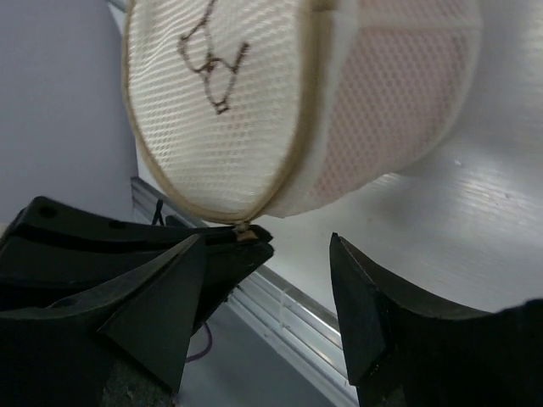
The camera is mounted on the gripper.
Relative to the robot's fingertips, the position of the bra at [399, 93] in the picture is higher.
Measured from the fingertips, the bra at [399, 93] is 0.088 m away.
